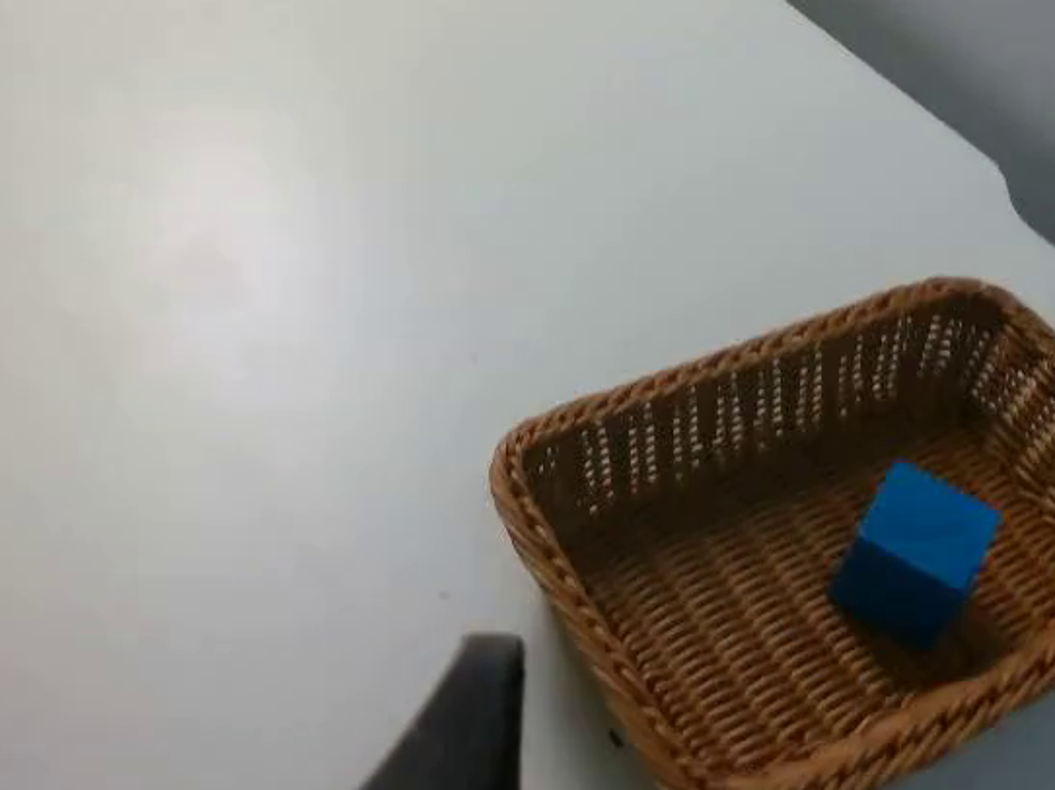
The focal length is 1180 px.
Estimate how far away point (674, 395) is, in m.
0.51
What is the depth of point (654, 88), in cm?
75.5
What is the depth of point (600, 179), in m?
0.69
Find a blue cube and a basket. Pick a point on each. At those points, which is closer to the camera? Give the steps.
Blue cube: at (909, 569), depth ≈ 46.3 cm
Basket: at (684, 504), depth ≈ 53.5 cm
Depths: 46.3 < 53.5
Closer to the camera: blue cube
